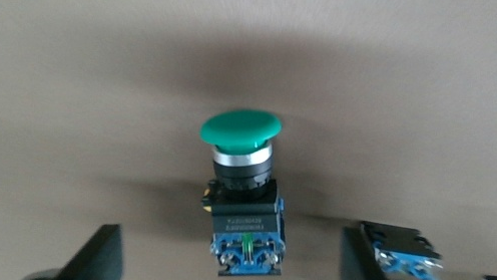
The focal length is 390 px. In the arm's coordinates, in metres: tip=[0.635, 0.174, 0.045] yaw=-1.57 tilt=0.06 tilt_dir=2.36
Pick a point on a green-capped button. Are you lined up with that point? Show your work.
Green-capped button: at (241, 181)
Where the gripper would land: (239, 214)
Offset right in the image ~ 0.001 m
Offset up in the image ~ 0.016 m
Image right, in the arm's axes = (cos(yaw), sin(yaw)) = (cos(-1.57), sin(-1.57)) = (0.001, -1.000)
Image up, in the arm's axes = (-sin(yaw), cos(yaw)) = (1.000, 0.001)
Move = offset right * image right + offset up * image up = 0.001 * (0.001, -1.000) + 0.016 * (1.000, 0.001) = (0.016, -0.001) m
Goal = tip + move = (0.635, 0.174) + (0.016, -0.001) = (0.651, 0.173) m
Length of the move = sqrt(0.016**2 + (-0.001)**2) = 0.016 m
Lined up (within 0.02 m)? 0.016 < 0.02, so yes
